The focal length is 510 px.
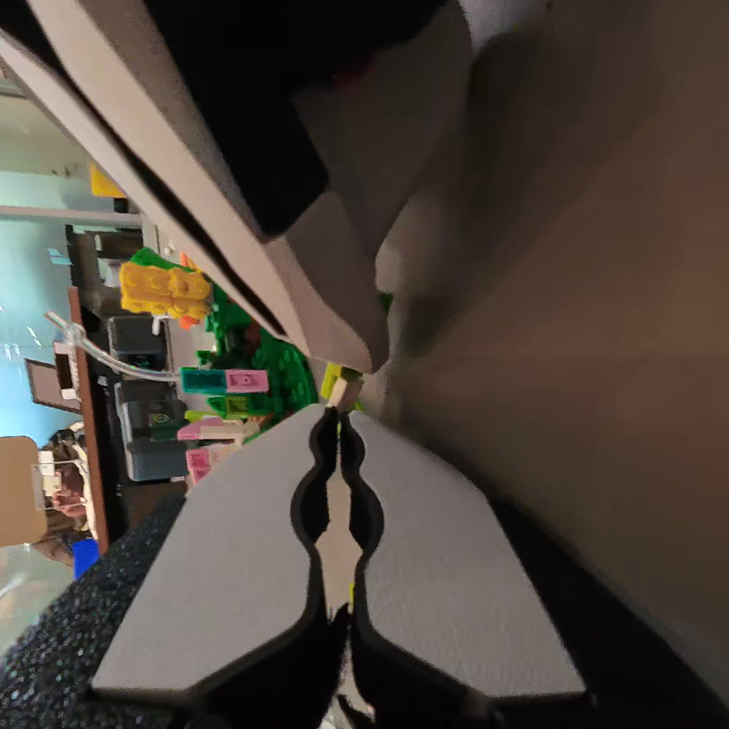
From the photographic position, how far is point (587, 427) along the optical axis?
0.279ft

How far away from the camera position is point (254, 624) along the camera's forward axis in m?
0.07

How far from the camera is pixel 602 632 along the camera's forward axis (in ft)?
0.22

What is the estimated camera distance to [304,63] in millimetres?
79

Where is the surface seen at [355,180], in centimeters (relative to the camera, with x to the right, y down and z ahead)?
(-0.2, -3.1, 9.8)

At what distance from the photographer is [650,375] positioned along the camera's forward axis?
0.08 meters

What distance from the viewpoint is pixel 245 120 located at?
0.07 meters

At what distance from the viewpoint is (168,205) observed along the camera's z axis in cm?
11.0

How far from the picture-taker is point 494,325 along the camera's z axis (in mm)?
105

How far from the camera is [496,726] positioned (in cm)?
5.5

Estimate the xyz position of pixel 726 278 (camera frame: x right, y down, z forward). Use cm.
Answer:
(4.5, -0.9, 6.9)
